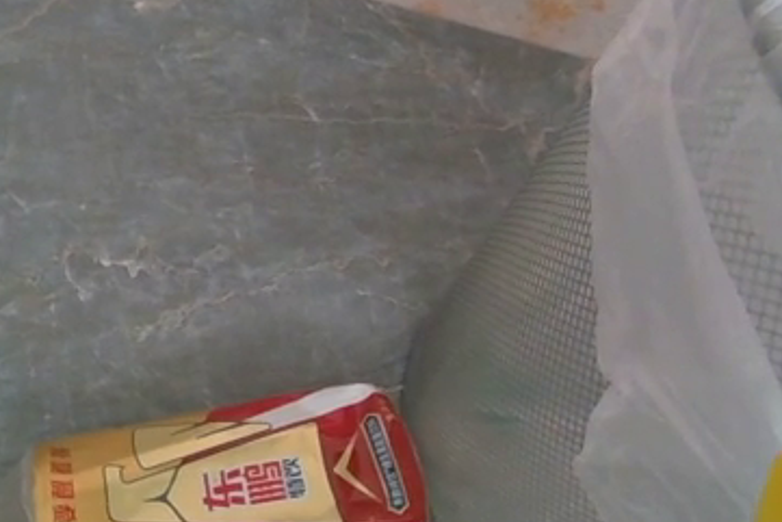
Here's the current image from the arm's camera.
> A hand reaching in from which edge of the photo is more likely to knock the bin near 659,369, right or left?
Right
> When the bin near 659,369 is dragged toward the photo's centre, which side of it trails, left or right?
Right
